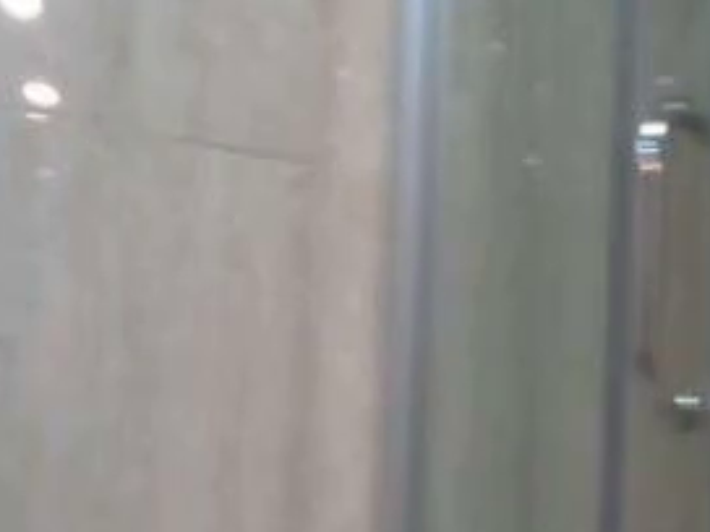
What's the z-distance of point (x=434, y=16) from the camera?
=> Roughly 36.2 in from the viewpoint.
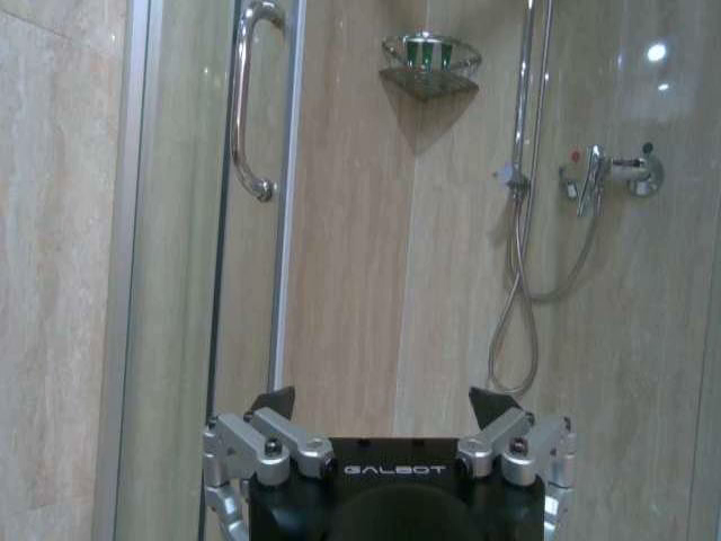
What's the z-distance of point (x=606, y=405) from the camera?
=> Roughly 33.5 in from the viewpoint.
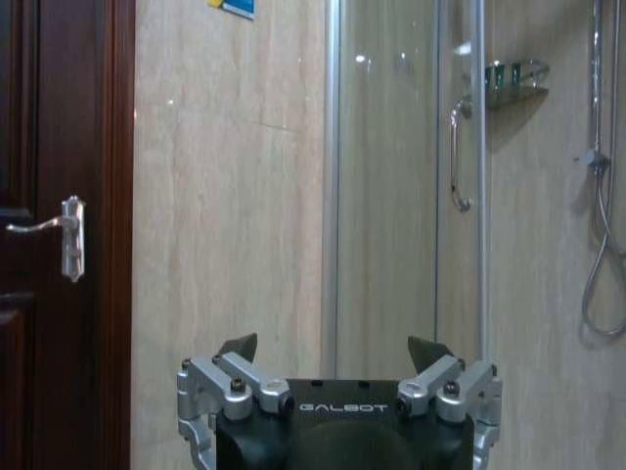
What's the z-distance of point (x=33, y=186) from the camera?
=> Roughly 27.2 in from the viewpoint.
